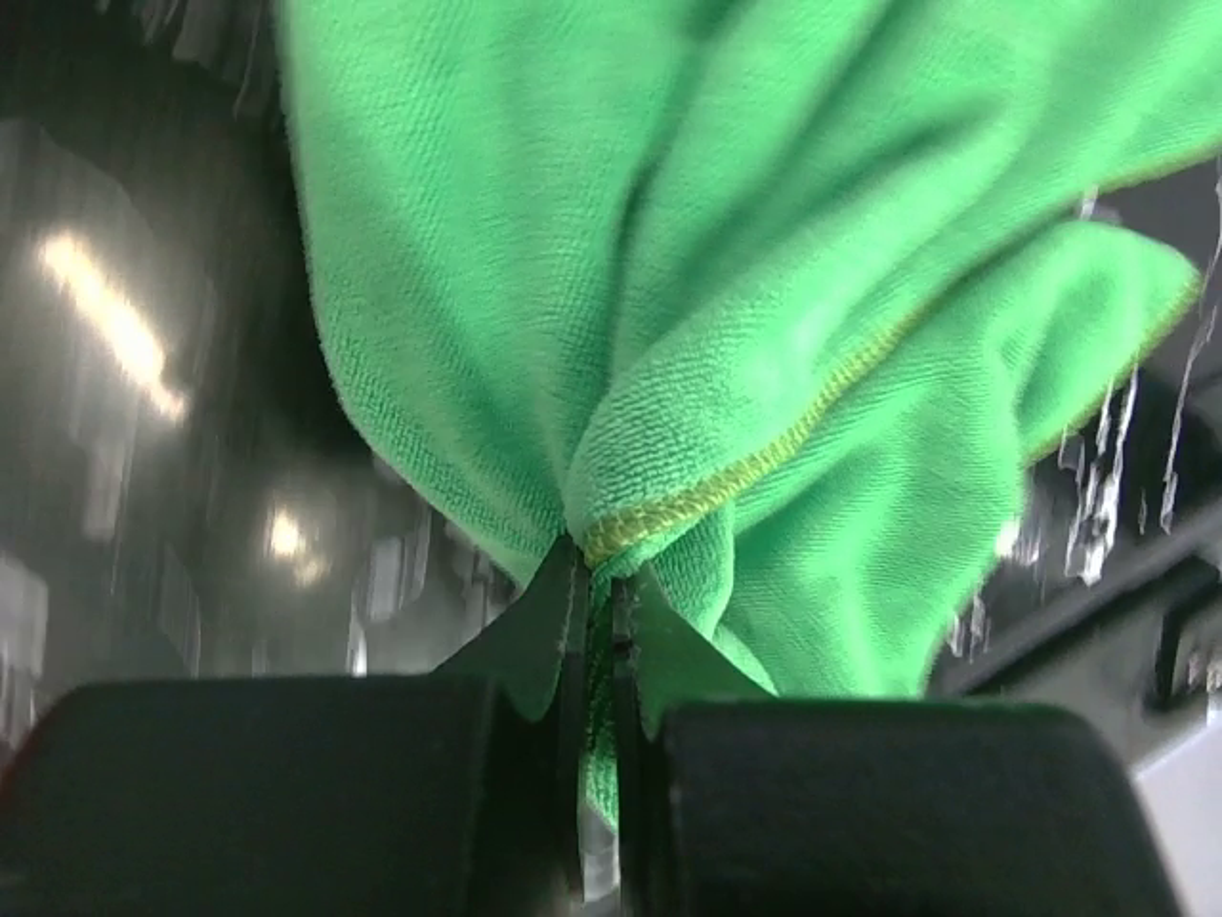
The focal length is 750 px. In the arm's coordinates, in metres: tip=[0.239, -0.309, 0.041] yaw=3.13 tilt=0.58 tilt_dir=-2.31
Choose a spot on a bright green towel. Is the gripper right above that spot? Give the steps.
Bright green towel: at (825, 272)
Going straight down, the gripper lands at: (552, 493)
Offset right in the image ≈ 0.049 m
Offset up in the image ≈ 0.054 m
Image right, in the arm's axes = (cos(yaw), sin(yaw)) = (cos(3.13), sin(3.13)) = (-1.000, 0.012)
Image up, in the arm's axes = (-sin(yaw), cos(yaw)) = (-0.012, -1.000)
Move = offset right * image right + offset up * image up = 0.049 * (-1.000, 0.012) + 0.054 * (-0.012, -1.000) = (-0.050, -0.053) m
New position = tip + move = (0.239, -0.309) + (-0.050, -0.053) = (0.189, -0.362) m
Distance to move = sqrt((-0.050)^2 + (-0.053)^2) = 0.073 m
Lined up (within 0.02 m)? 0.073 >= 0.02, so no
